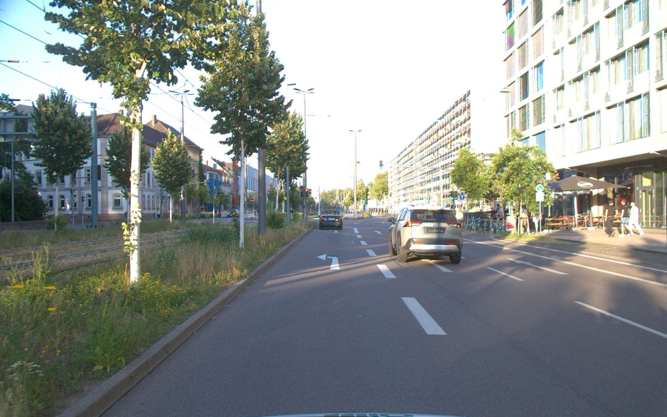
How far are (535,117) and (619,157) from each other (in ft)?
69.5

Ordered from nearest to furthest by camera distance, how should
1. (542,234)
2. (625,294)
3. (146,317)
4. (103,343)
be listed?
(103,343) → (146,317) → (625,294) → (542,234)

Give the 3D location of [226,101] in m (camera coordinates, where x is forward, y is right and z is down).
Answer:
(18.16, -3.63, -3.20)

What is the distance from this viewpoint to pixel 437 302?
31.2ft

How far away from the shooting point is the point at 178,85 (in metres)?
9.34

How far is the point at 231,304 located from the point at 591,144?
36.6 metres

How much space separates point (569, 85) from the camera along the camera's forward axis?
42.0m

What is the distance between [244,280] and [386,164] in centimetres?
4413

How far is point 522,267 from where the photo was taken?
1581 cm

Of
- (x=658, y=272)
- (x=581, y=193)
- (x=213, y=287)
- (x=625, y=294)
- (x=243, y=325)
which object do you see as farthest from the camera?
(x=581, y=193)

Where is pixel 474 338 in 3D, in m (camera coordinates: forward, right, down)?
(6.77, 1.64, 1.54)

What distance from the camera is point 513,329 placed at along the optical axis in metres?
7.52

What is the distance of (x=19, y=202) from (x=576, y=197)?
45682mm

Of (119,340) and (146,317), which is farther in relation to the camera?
(146,317)

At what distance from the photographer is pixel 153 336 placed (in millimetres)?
6125

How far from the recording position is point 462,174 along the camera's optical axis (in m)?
46.7

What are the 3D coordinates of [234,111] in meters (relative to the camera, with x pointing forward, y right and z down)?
(17.85, -3.33, -2.84)

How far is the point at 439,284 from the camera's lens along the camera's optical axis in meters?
12.0

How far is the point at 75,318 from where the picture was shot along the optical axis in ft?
20.6

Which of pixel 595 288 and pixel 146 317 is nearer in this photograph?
pixel 146 317

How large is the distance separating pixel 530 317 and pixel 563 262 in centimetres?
1005

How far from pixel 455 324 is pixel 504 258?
1181 centimetres

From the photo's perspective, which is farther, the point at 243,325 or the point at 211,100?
the point at 211,100
